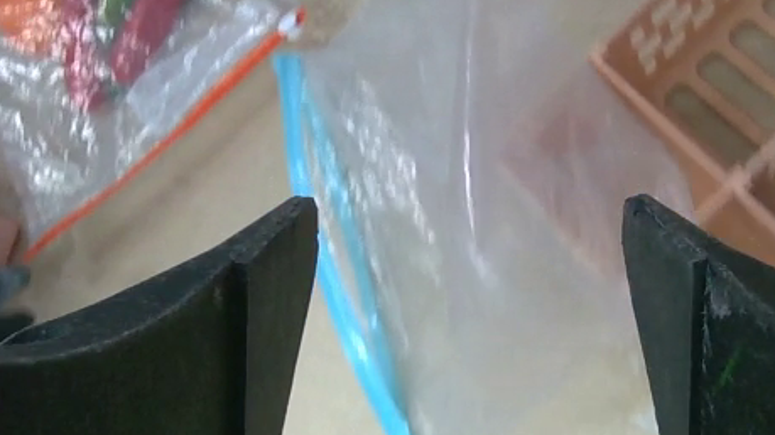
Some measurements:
Q: The gripper is over the teal zip strip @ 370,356 and must go to the red chili @ 156,7. Which way across the image should it move, left or right?
A: Left.
Q: If someone said the camera shows the red chili @ 156,7 on the gripper's right, would you agree or disagree?
A: Disagree.
Q: With the camera's rightward direction counted as positive, is the sideways correction the gripper needs to line up with the teal zip strip negative or positive?
A: Negative.
